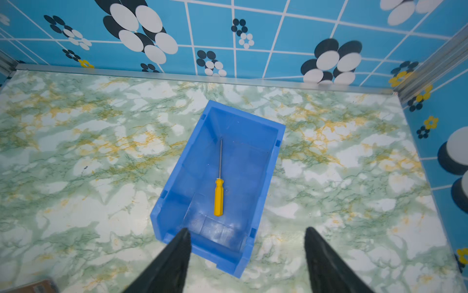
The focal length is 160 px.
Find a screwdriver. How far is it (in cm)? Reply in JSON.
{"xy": [220, 190], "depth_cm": 34.6}
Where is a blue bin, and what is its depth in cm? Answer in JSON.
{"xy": [223, 236], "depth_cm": 33.0}
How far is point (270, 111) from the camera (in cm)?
44.8
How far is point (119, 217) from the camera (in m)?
0.343
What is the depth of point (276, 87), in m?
0.482
